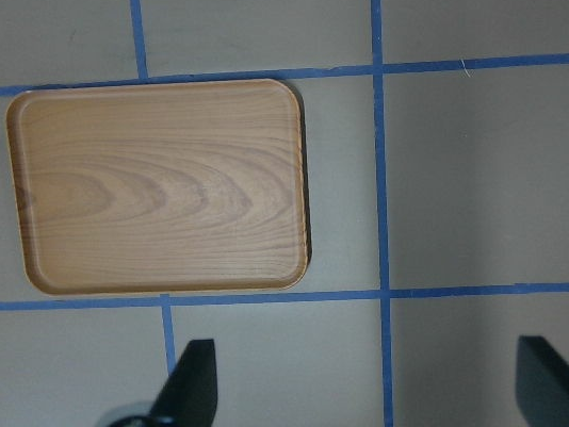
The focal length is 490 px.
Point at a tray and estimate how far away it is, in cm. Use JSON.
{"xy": [162, 186], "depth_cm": 53.0}
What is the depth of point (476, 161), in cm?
51.5
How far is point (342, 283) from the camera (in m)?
0.539
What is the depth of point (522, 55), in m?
0.499
